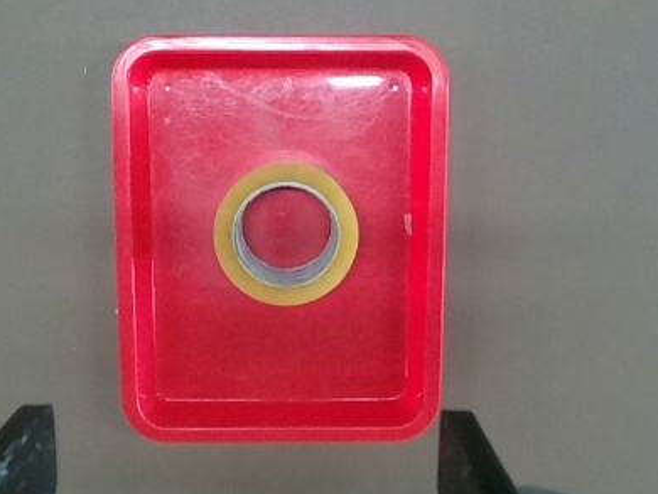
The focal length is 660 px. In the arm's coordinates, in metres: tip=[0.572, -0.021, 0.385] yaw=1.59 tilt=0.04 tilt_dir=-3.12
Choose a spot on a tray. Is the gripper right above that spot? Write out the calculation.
Tray: at (426, 203)
Where the gripper would land: (279, 222)
Error right in the image ≈ 0.120 m
Error up in the image ≈ 0.017 m
Image right, in the arm's axes = (cos(yaw), sin(yaw)) = (cos(1.59), sin(1.59)) = (-0.019, 1.000)
Image up, in the arm's axes = (-sin(yaw), cos(yaw)) = (-1.000, -0.019)
Move = error right × image right + error up × image up = 0.120 × (-0.019, 1.000) + 0.017 × (-1.000, -0.019) = (-0.019, 0.120) m
Target = tip + move = (0.572, -0.021) + (-0.019, 0.120) = (0.553, 0.099) m
Distance to move = √((-0.019)² + 0.120²) = 0.121 m
Lined up (within 0.02 m)? 0.121 ≥ 0.02, so no
